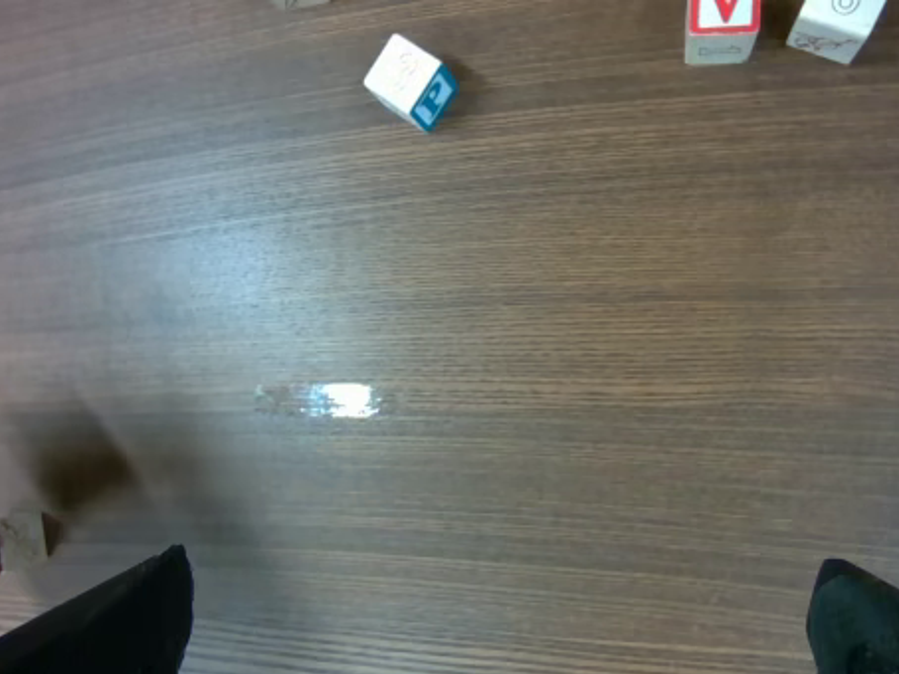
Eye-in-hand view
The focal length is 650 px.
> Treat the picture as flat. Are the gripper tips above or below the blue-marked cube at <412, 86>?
Below.
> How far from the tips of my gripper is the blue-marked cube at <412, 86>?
Approximately 28.0 centimeters.
